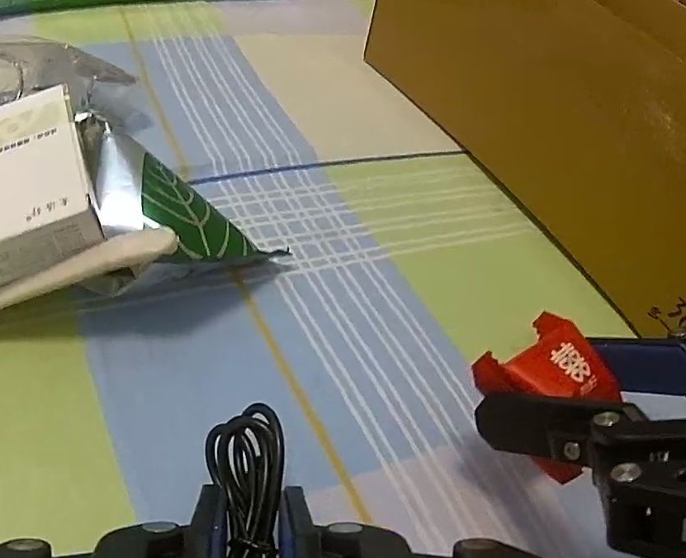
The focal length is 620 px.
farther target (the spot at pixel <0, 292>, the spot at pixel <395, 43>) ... spot at pixel <395, 43>
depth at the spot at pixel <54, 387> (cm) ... 19.2
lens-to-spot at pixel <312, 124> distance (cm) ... 35.5
